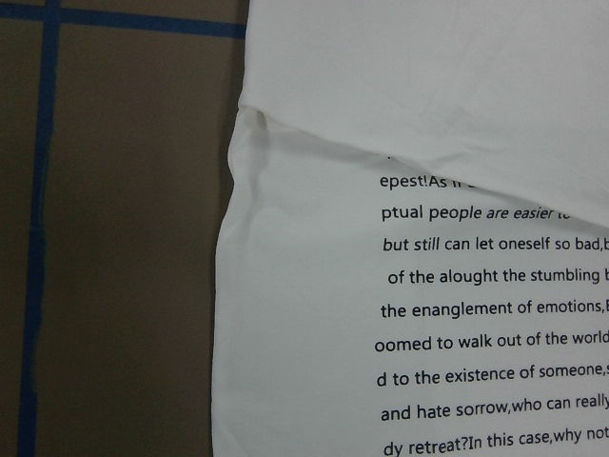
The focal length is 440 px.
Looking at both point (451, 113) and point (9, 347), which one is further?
point (451, 113)

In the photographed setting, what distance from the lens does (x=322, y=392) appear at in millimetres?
284

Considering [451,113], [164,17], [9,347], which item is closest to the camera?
[9,347]

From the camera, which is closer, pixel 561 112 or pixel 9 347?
pixel 9 347

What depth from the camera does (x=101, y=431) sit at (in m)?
0.264

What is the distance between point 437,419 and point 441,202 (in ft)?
0.480

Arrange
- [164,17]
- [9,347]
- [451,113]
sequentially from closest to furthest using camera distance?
[9,347], [164,17], [451,113]

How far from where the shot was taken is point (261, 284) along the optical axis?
11.12 inches

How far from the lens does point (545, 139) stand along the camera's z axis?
0.324 m

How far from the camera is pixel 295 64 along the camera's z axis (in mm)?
299

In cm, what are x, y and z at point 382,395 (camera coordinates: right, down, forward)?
(5.1, 10.8, 29.0)

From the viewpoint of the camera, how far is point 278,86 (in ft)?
0.968

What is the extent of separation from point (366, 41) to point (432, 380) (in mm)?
236

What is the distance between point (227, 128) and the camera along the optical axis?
0.288 meters

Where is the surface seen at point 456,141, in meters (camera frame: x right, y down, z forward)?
(0.107, -0.063, 0.313)

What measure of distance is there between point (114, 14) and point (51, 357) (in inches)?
8.51

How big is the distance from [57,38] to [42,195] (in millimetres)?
99

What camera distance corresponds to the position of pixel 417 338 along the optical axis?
0.974ft

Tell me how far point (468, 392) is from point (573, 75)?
247 millimetres

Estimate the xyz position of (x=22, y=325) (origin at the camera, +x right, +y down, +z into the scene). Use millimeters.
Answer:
(-167, 56, 261)

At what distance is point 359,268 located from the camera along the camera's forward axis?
0.964 feet

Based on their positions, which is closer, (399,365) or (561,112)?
(399,365)

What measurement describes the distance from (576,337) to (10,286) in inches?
14.76
